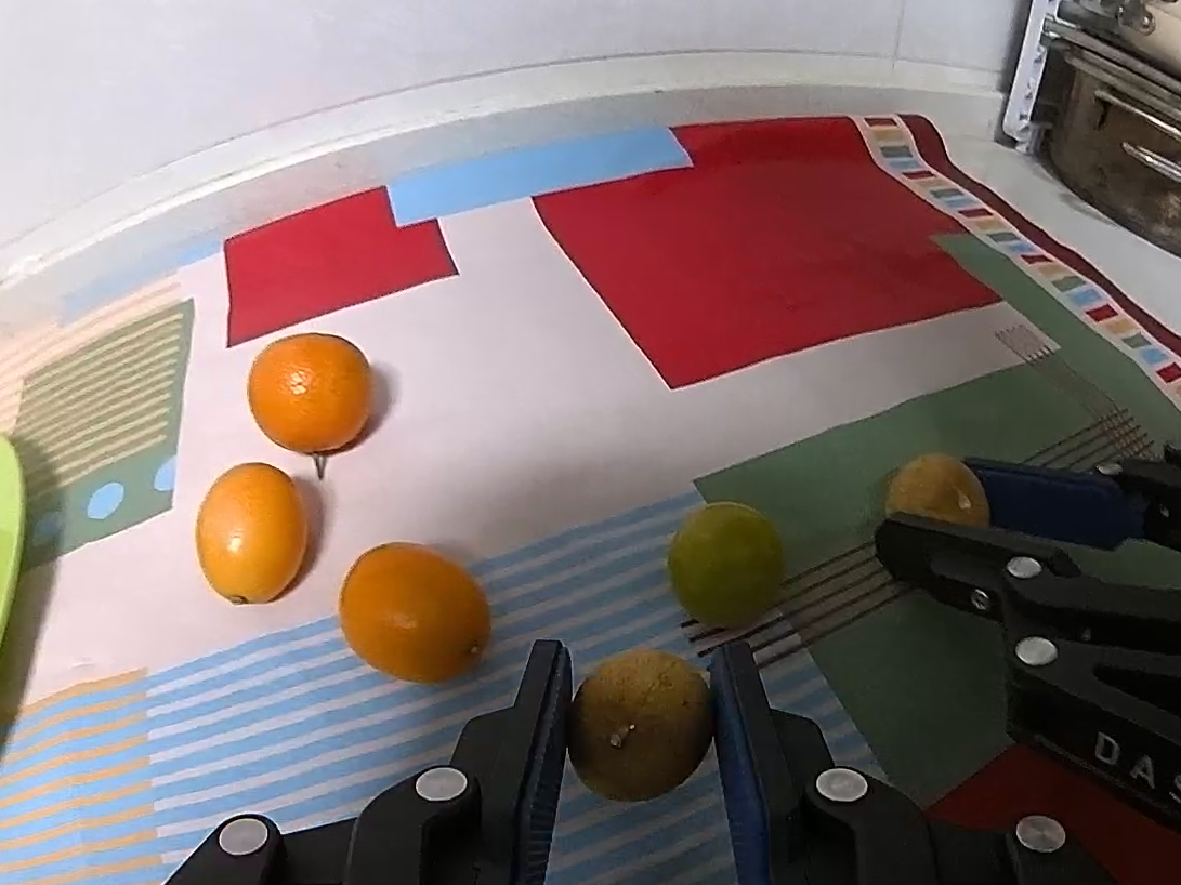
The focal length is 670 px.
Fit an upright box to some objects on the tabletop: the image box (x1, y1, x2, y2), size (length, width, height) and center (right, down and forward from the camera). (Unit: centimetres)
- orange fruit: [339, 543, 490, 684], [3.1, 2.5, 2.6], [-3.9, 4.1, 14.1] cm
- orange fruit: [195, 462, 307, 604], [3.0, 2.8, 2.8], [-8.8, 2.5, 15.8] cm
- green lime: [667, 502, 785, 626], [2.4, 2.4, 2.3], [3.1, 3.1, 15.0] cm

